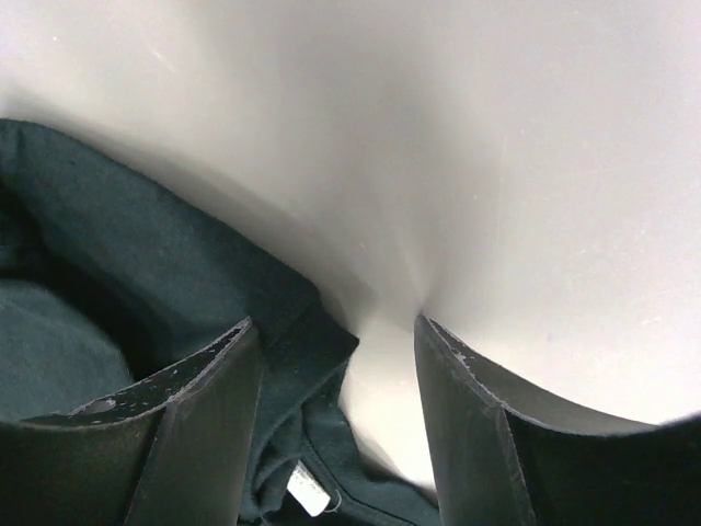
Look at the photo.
Input: you're the gripper. is the small white tag at (309,489) less than 4.8 centimeters from your fingertips?
Output: No
